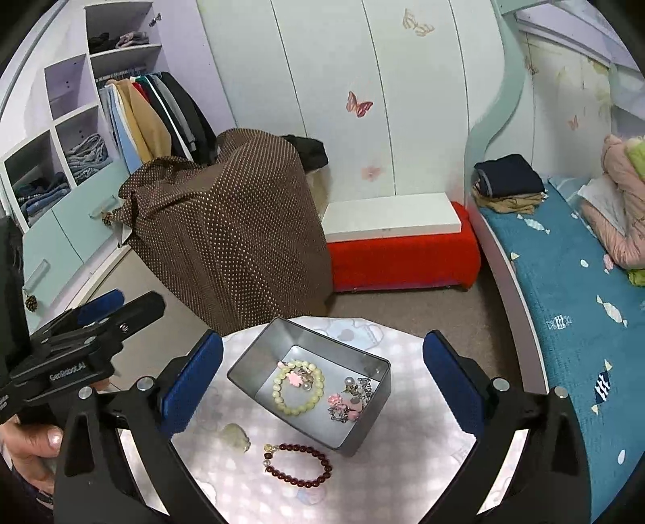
Give me the range from the camera to the spot at pixel (500, 185). [centimeters] Number only. -> 79.0
Give me the range from the camera to the spot at pixel (314, 81). [centimeters] Number only. -> 91.2
Give me the range from the camera to the spot at pixel (403, 342). [centimeters] Number only. -> 28.2
Give me the range from the camera to the spot at pixel (261, 466). [centimeters] Number only. -> 19.8
